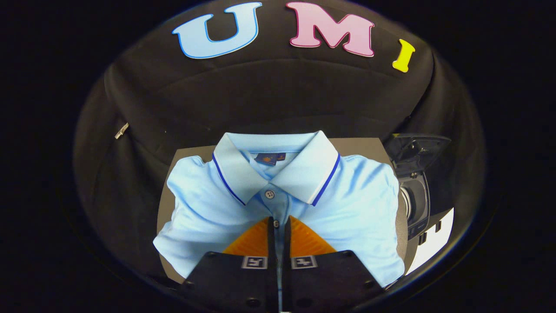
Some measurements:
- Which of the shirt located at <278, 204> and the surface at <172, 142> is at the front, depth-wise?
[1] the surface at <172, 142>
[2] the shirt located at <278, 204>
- [2]
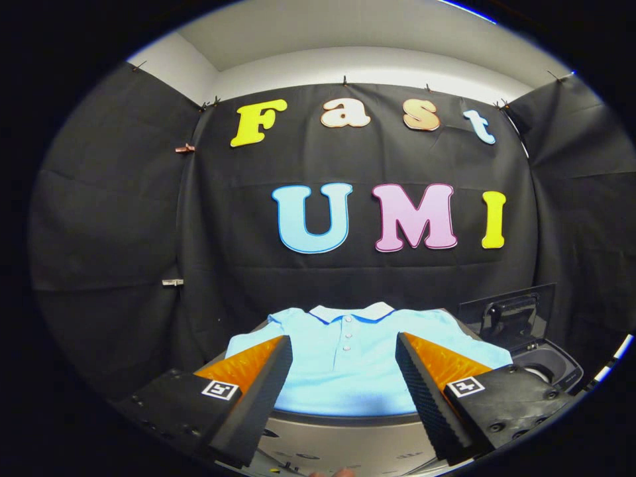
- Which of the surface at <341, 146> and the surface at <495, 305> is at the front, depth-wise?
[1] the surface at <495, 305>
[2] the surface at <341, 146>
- [1]
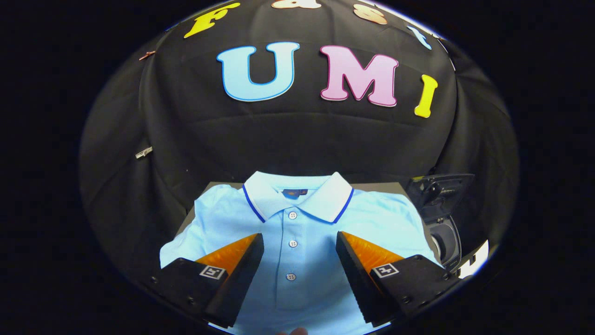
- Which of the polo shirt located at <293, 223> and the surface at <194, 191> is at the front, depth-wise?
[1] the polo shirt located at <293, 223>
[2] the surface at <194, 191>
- [1]
